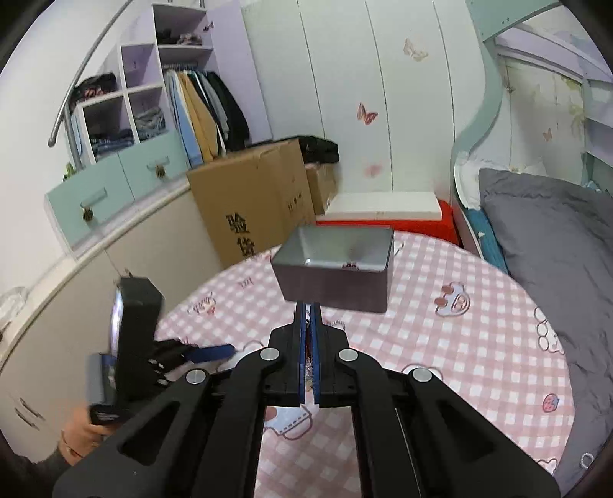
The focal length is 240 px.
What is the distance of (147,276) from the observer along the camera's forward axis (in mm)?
819

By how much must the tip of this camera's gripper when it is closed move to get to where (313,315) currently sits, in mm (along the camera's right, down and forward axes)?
(3, -6, -21)

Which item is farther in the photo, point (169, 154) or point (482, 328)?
point (169, 154)

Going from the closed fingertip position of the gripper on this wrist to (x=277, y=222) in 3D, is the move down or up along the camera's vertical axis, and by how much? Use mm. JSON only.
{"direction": "up", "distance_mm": 144}

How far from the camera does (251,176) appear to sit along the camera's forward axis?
83.3 centimetres

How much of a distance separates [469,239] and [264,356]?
1096mm

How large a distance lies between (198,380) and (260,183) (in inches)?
33.11

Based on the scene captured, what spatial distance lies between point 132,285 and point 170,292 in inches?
37.19

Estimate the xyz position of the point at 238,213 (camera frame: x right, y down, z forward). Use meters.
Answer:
(-0.283, -0.151, 0.966)

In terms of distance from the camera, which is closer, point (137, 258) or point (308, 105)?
point (137, 258)

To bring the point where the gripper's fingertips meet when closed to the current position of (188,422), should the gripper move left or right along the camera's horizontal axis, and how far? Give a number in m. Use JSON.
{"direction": "left", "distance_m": 0.032}

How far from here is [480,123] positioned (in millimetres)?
910

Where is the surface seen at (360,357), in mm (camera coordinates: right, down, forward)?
(19, 38, 76)

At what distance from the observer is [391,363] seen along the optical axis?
0.211m

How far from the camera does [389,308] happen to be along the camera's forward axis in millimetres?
275

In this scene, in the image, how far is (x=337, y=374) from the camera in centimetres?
7.1

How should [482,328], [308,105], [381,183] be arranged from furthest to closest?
[381,183], [308,105], [482,328]

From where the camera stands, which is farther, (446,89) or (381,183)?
(381,183)

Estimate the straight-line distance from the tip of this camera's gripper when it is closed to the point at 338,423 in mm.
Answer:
130

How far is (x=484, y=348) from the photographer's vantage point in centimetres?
18.6

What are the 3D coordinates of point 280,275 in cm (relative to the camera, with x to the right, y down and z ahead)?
(-3.1, 3.3, 29.8)

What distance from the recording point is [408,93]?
39.85 inches

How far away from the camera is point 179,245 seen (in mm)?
973

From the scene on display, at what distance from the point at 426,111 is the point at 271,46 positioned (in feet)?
3.316

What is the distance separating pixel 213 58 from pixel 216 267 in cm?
137.4

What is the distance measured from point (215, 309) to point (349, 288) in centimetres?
20.4

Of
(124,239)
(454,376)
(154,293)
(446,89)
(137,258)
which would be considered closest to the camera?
(154,293)
